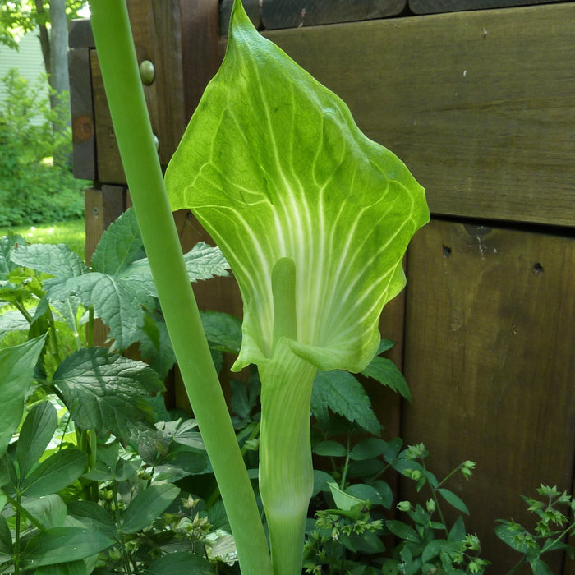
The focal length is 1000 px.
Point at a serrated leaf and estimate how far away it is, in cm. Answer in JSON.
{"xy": [107, 390], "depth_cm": 61.7}
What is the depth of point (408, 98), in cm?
77.0
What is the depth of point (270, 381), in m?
0.454
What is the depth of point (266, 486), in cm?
45.4
